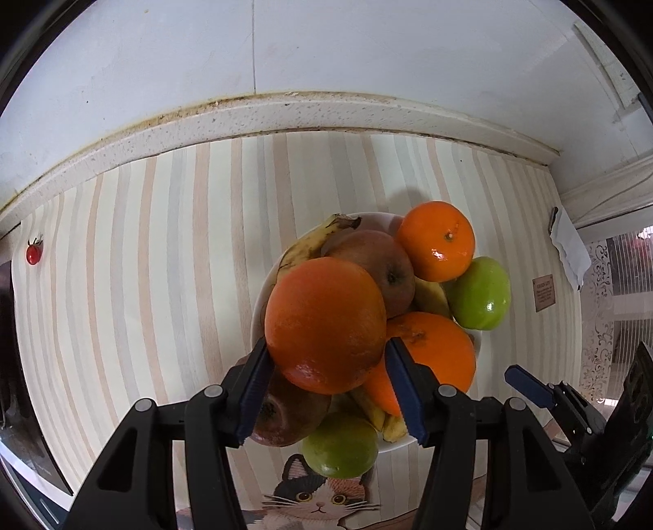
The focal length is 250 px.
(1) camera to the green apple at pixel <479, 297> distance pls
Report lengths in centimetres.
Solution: 16.7 centimetres.
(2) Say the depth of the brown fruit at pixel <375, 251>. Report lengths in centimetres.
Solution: 14.9 centimetres.
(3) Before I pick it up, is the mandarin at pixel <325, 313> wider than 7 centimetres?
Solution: Nope.
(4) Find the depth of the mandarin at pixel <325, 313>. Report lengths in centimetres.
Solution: 9.5 centimetres.
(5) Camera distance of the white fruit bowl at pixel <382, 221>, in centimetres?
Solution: 20.3 centimetres.
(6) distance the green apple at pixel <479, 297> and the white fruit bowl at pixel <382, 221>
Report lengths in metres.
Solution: 0.101 metres.
